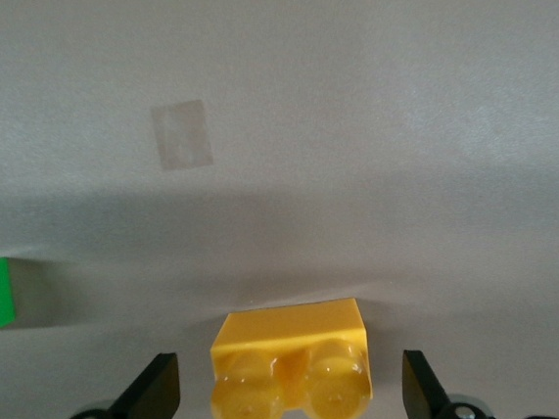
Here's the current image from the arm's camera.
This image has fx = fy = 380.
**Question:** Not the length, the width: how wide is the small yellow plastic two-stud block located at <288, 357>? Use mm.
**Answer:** It measures about 58 millimetres.

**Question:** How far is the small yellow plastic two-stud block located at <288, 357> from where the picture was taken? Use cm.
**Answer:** The small yellow plastic two-stud block located at <288, 357> sits about 15.1 centimetres away.

